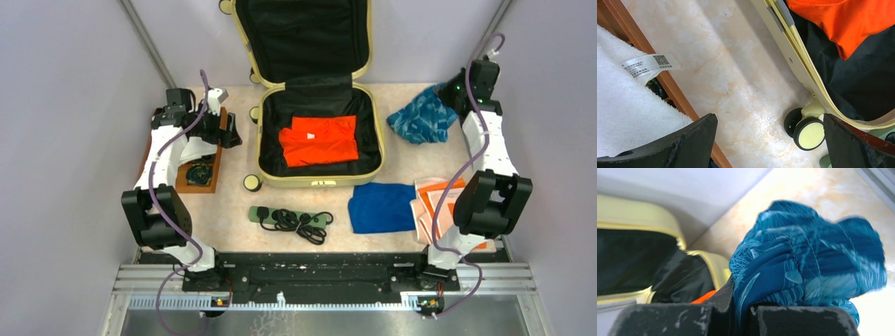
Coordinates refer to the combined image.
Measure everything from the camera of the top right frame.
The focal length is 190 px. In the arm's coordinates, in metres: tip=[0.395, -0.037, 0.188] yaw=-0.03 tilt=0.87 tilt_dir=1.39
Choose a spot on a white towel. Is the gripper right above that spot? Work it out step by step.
White towel: at (616, 101)
Going straight down, the gripper lands at: (751, 102)
Error right in the picture ≈ -0.142 m
Error up in the picture ≈ 0.011 m
Picture right, in the arm's axes = (cos(yaw), sin(yaw)) = (cos(-0.03), sin(-0.03)) = (1.000, -0.030)
Picture up, in the arm's axes = (-sin(yaw), cos(yaw)) = (0.030, 1.000)
Move = error right * picture right + error up * picture up = -0.142 * (1.000, -0.030) + 0.011 * (0.030, 1.000) = (-0.142, 0.015) m
Target = tip + move = (0.395, -0.037) + (-0.142, 0.015) = (0.253, -0.022) m
Distance to move = sqrt((-0.142)^2 + 0.015^2) = 0.143 m
Lined up (within 0.02 m)? 0.143 >= 0.02, so no
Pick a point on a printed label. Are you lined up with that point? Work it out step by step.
Printed label: at (648, 64)
Going straight down, the gripper lands at: (751, 102)
Error right in the picture ≈ -0.128 m
Error up in the picture ≈ 0.052 m
Picture right, in the arm's axes = (cos(yaw), sin(yaw)) = (cos(-0.03), sin(-0.03)) = (1.000, -0.030)
Picture up, in the arm's axes = (-sin(yaw), cos(yaw)) = (0.030, 1.000)
Move = error right * picture right + error up * picture up = -0.128 * (1.000, -0.030) + 0.052 * (0.030, 1.000) = (-0.126, 0.056) m
Target = tip + move = (0.395, -0.037) + (-0.126, 0.056) = (0.269, 0.019) m
Distance to move = sqrt((-0.126)^2 + 0.056^2) = 0.138 m
Lined up (within 0.02 m)? 0.138 >= 0.02, so no
